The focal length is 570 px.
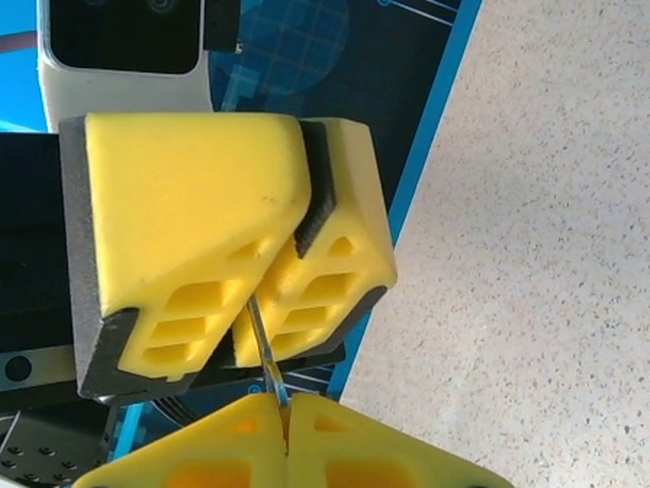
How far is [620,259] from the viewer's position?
0.366 meters

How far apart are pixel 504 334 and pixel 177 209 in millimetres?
409

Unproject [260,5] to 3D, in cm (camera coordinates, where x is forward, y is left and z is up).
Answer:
(66.8, 7.8, 28.9)

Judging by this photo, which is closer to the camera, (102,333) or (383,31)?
(102,333)

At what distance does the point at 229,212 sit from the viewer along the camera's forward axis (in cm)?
8.1

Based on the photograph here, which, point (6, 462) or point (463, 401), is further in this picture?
point (463, 401)

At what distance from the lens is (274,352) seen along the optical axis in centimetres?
12.5

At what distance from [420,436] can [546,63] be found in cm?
34.5

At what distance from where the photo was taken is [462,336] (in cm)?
50.7

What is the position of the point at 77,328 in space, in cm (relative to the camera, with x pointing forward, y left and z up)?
(10.1, 4.5, -1.5)

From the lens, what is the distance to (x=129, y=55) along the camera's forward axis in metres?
0.148

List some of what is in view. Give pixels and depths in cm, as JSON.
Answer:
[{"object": "key", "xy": [269, 360], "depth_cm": 10.0}]

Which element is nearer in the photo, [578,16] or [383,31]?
[578,16]

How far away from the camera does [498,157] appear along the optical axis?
52.9cm

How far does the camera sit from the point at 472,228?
1.767 feet

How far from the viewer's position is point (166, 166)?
8.4 cm

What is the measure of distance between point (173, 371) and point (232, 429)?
40mm
